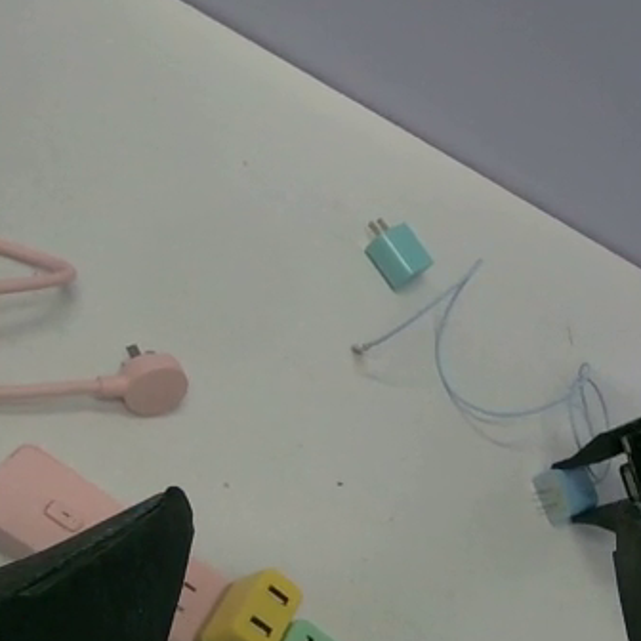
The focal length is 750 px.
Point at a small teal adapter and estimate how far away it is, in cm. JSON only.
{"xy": [397, 250], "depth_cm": 60.9}
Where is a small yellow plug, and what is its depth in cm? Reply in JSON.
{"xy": [245, 630], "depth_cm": 34.8}
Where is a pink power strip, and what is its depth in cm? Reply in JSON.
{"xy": [37, 502], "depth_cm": 35.7}
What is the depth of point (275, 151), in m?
0.60
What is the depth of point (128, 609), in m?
0.12
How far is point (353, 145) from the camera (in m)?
0.67
